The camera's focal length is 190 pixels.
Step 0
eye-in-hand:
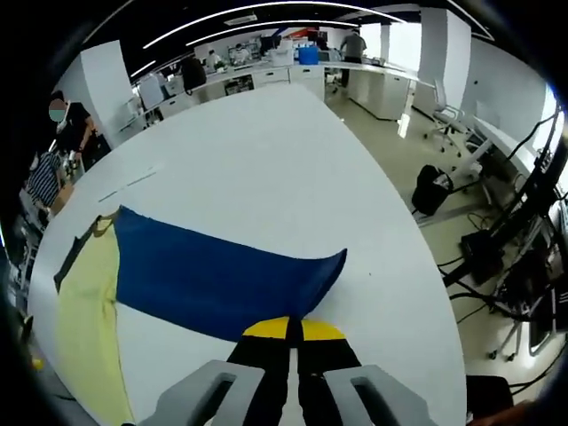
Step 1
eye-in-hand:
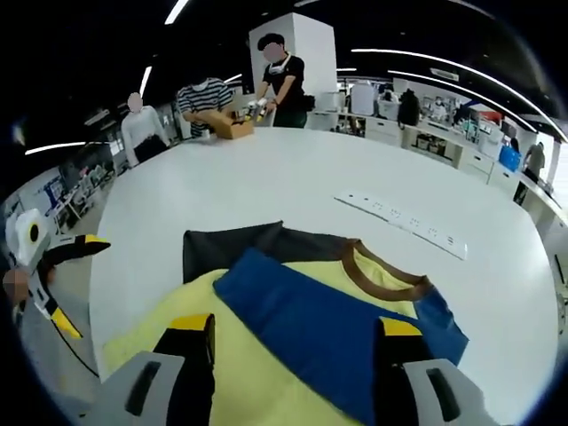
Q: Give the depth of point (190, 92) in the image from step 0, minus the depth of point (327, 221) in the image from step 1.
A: 113.1 cm.
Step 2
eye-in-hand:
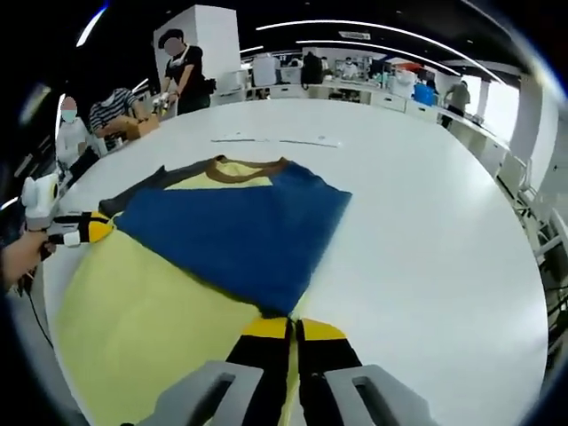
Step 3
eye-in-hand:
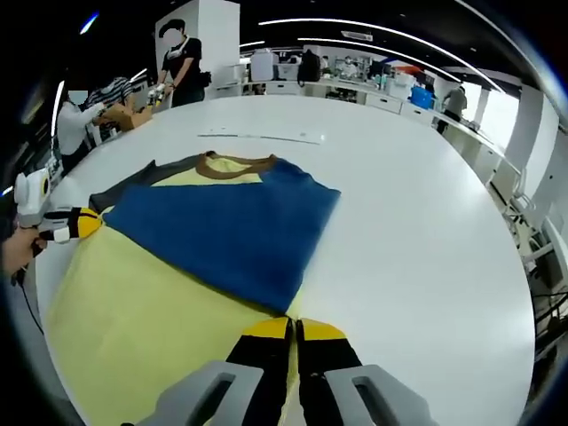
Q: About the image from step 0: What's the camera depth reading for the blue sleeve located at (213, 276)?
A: Around 16.8 cm.
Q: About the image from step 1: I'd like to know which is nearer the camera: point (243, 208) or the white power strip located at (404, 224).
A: The white power strip located at (404, 224).
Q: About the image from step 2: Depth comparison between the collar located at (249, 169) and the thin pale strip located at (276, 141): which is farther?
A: The thin pale strip.
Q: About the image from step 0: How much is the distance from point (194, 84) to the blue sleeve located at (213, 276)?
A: Around 232.3 cm.
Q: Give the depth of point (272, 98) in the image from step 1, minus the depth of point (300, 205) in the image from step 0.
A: 93.8 cm.
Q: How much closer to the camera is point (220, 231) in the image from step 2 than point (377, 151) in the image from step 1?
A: 46.4 cm.
